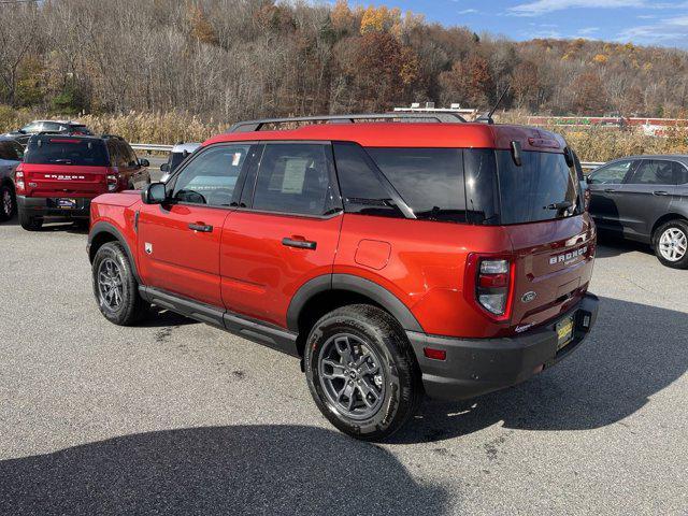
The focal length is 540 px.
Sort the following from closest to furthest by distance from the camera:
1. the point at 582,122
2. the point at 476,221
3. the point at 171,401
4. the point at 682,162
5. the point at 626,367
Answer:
the point at 476,221 → the point at 171,401 → the point at 626,367 → the point at 682,162 → the point at 582,122

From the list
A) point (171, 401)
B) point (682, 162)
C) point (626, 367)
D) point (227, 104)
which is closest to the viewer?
point (171, 401)

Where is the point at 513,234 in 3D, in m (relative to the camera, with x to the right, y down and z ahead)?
(0.90, -0.12, 2.90)

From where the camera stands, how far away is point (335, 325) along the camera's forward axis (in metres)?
3.32

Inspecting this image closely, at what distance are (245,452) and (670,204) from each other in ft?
25.7

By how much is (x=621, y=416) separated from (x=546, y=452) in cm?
82

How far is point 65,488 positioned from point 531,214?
2908 mm

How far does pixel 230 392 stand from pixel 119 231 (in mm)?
2072

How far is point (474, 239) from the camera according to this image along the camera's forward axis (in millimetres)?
2812

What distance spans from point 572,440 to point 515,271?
1299 mm

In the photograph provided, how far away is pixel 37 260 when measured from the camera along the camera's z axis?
7.85 m

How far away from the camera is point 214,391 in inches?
154

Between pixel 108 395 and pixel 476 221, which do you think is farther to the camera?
pixel 108 395

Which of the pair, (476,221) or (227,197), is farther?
(227,197)

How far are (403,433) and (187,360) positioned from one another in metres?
1.97

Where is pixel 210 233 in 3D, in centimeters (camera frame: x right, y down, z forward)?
(-101, -18, 409)

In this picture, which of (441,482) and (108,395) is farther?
(108,395)

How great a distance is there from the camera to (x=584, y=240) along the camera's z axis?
363cm

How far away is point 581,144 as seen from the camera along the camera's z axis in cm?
1816

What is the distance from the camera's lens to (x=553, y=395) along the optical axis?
13.1 ft

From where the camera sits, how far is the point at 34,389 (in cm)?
387

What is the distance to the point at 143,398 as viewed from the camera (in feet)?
12.4

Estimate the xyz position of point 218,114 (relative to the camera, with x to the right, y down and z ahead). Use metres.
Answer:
(-11.15, -12.78, 48.41)
